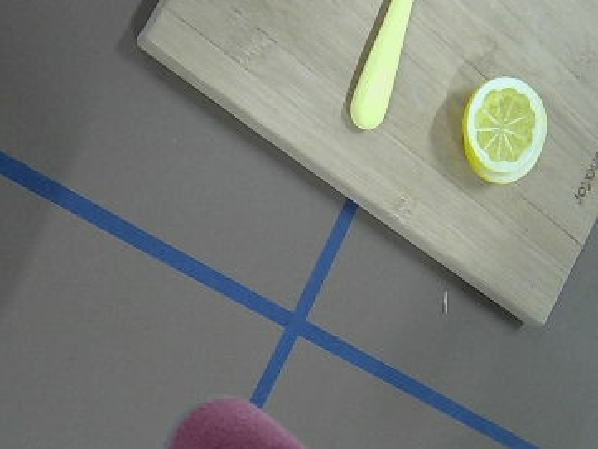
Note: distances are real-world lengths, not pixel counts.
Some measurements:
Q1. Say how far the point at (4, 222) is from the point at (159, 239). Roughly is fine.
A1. 8 cm.

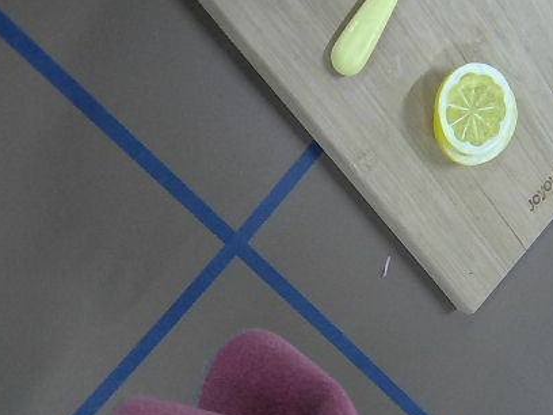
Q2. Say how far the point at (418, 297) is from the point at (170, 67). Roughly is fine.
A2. 23 cm.

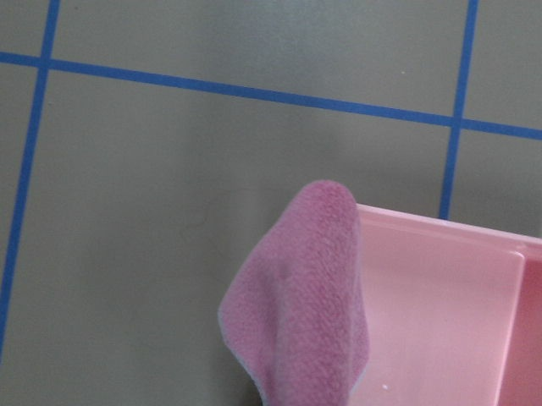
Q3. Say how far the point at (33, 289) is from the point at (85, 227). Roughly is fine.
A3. 8 cm.

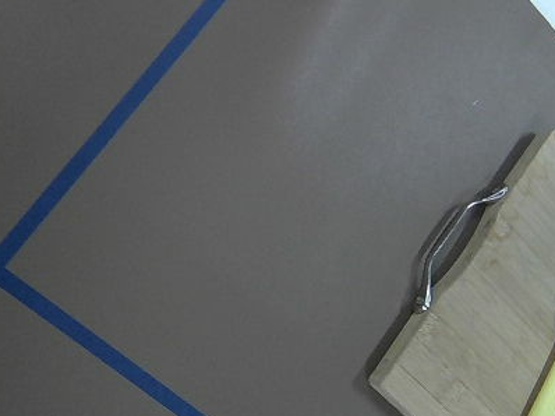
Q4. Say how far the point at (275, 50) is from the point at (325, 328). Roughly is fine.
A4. 18 cm.

